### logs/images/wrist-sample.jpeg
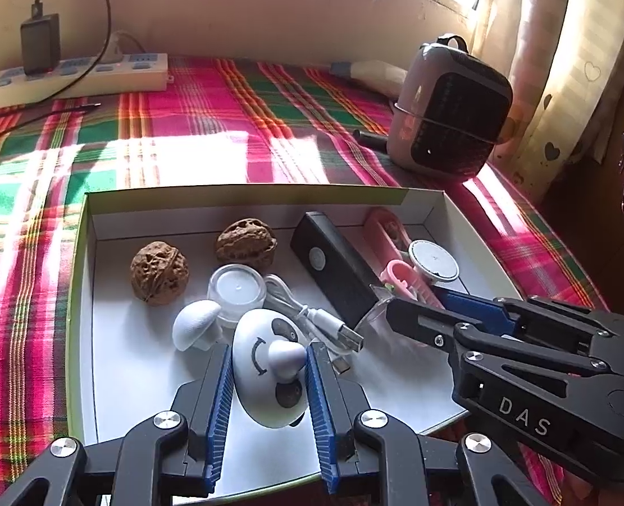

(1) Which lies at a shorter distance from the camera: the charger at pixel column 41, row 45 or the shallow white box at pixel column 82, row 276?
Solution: the shallow white box
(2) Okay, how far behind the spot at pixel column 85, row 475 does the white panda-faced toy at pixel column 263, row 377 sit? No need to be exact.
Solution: 6 centimetres
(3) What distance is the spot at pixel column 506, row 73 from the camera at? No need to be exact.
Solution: 44 centimetres
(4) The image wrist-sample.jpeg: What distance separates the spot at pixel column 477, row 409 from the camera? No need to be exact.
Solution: 10 centimetres
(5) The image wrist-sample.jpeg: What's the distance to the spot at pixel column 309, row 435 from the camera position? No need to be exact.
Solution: 14 centimetres
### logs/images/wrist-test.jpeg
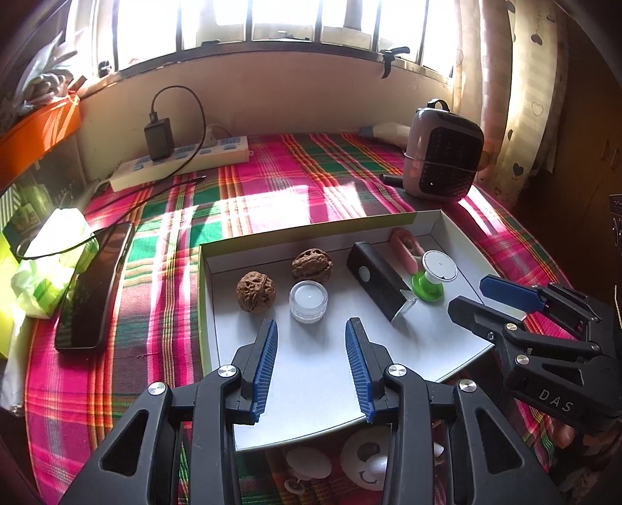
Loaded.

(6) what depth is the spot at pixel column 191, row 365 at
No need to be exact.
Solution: 14 centimetres
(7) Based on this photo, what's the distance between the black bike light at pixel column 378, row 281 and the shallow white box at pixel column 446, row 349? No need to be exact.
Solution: 8 centimetres
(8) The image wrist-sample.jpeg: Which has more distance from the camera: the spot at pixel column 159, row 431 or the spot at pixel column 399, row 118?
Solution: the spot at pixel column 399, row 118
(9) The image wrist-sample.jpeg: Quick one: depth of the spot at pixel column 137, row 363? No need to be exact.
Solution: 13 centimetres
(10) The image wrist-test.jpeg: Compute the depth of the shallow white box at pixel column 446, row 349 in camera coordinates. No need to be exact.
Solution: 16 centimetres
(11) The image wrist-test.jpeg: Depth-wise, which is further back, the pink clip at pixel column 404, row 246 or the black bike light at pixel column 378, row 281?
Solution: the pink clip
